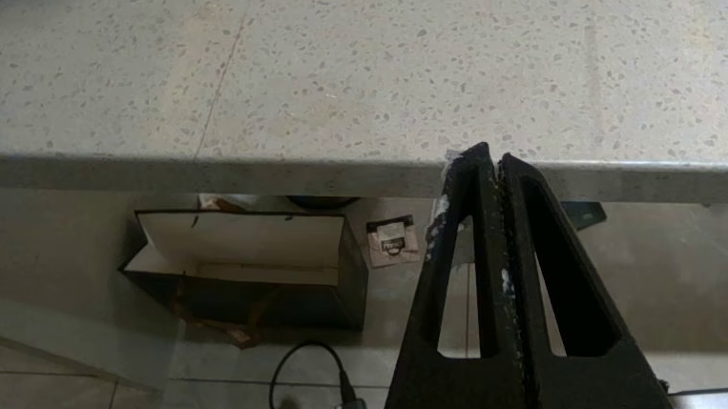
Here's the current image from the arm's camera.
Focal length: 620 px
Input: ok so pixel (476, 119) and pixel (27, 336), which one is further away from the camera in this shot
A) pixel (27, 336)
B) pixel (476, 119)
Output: A)
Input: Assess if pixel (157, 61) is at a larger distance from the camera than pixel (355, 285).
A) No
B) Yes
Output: A)
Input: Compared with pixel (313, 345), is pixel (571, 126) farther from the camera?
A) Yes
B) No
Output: B)
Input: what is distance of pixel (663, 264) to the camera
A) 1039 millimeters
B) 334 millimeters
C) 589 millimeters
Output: A)
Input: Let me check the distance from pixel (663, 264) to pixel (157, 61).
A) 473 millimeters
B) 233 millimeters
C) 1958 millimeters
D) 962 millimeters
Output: D)
